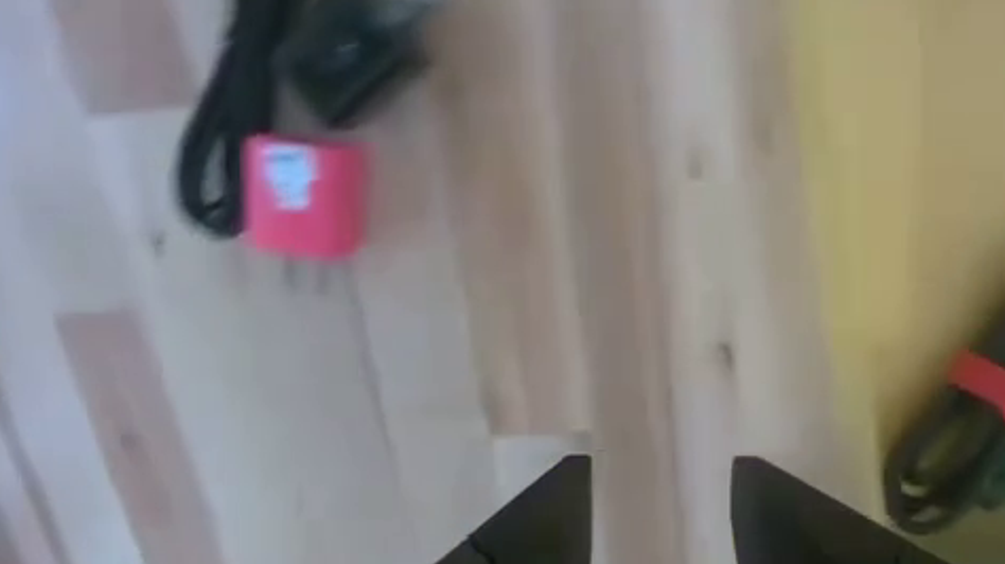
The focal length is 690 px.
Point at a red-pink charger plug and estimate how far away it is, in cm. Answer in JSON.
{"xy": [306, 179], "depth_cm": 22.9}
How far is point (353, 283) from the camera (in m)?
0.28
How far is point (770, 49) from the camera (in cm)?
24.0
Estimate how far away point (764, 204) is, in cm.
25.7
